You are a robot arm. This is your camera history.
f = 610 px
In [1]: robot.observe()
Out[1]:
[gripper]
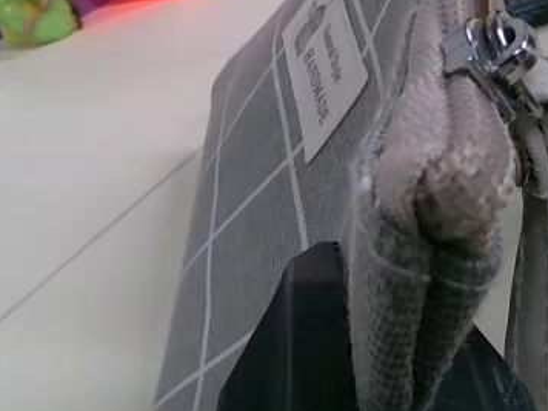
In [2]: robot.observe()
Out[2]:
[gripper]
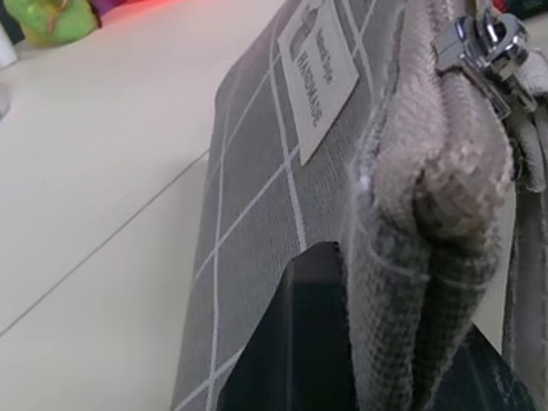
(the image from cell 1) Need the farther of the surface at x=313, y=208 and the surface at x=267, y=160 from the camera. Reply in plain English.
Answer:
The surface at x=267, y=160 lies farther out.
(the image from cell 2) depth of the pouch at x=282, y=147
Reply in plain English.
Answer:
Roughly 0.16 m.
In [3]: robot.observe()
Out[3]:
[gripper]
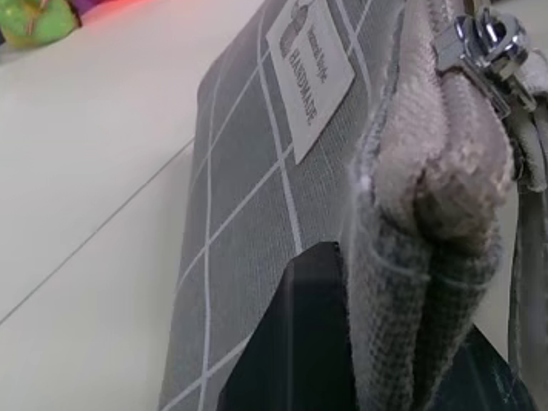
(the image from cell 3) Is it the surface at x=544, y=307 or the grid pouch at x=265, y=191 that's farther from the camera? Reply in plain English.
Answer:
The grid pouch at x=265, y=191 is further away.
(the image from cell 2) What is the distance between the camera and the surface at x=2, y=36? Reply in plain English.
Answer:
Roughly 0.56 m.
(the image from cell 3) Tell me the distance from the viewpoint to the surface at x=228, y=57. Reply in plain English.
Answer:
It's about 0.23 m away.
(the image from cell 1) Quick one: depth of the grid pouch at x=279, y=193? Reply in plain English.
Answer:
Its depth is about 0.15 m.
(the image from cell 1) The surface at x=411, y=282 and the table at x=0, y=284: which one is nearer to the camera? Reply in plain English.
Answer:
It looks like the surface at x=411, y=282 is nearer.
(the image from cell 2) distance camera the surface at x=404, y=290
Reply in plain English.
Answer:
It's 0.06 m away.
